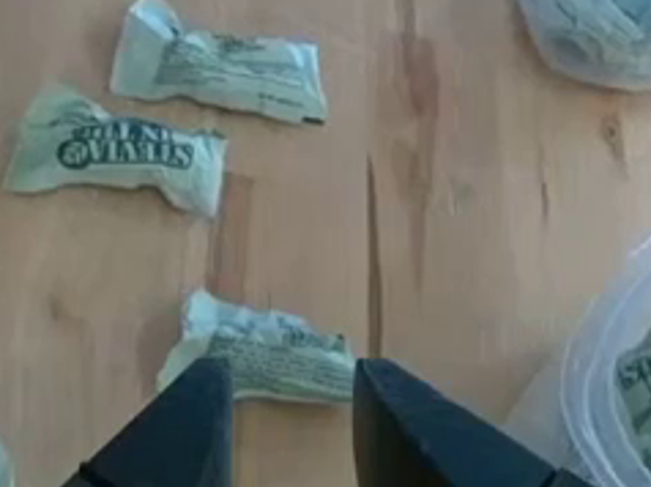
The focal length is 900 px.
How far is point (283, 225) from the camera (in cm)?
23.4
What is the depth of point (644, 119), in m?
0.289
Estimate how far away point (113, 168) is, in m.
0.218
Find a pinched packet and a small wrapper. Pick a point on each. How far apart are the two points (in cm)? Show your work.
Pinched packet: pixel (83, 146), depth ≈ 21.8 cm
Small wrapper: pixel (236, 72), depth ≈ 24.3 cm
Gap across the image ≈ 4.4 cm
Depth gap = 24.3 - 21.8 = 2.5 cm
Total distance = √(gap across the image² + depth gap²) = √(4.4² + 2.5²) = 5.1 cm
